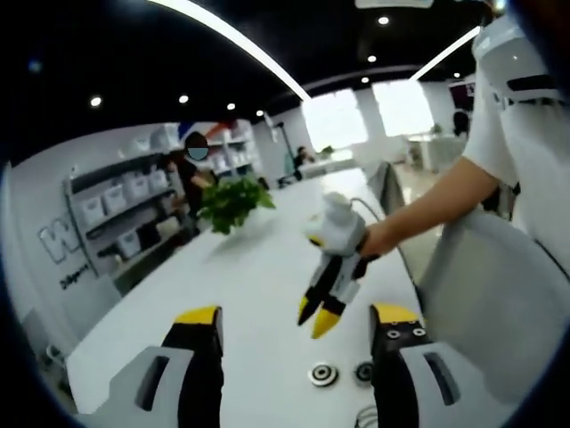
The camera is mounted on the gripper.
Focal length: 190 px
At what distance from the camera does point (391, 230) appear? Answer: 0.9 feet.
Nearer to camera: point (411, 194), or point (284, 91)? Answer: Point (411, 194).
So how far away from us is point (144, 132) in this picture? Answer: 7.0 feet.
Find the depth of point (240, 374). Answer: 0.8 feet.
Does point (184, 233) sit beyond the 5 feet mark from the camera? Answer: Yes.
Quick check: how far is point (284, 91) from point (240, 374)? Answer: 16.9 feet.
